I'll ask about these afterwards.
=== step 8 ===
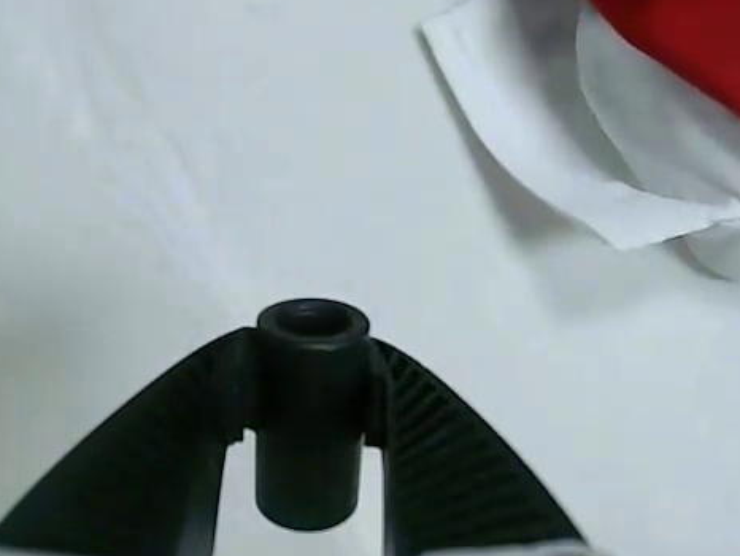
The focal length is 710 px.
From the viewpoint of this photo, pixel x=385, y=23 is 26.2 centimetres away.
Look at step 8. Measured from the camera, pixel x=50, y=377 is 25.0 centimetres away.
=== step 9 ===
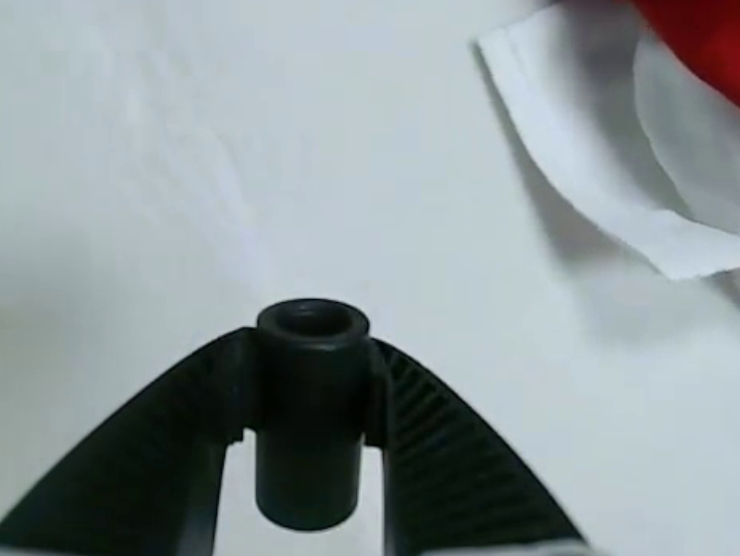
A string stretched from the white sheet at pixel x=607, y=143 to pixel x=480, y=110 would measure 4.8 centimetres.
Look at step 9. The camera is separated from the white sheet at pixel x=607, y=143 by 26.8 centimetres.
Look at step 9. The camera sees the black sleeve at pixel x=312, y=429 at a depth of 12.7 centimetres.
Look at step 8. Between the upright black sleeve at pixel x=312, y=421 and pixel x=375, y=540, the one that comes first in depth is the upright black sleeve at pixel x=312, y=421.
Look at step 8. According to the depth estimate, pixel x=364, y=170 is 26.0 centimetres from the camera.
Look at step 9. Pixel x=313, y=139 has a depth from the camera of 25.9 centimetres.
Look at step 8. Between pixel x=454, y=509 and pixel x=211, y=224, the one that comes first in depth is pixel x=454, y=509.
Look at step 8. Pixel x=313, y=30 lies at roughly 26.0 centimetres from the camera.
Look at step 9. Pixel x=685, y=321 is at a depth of 26.9 centimetres.
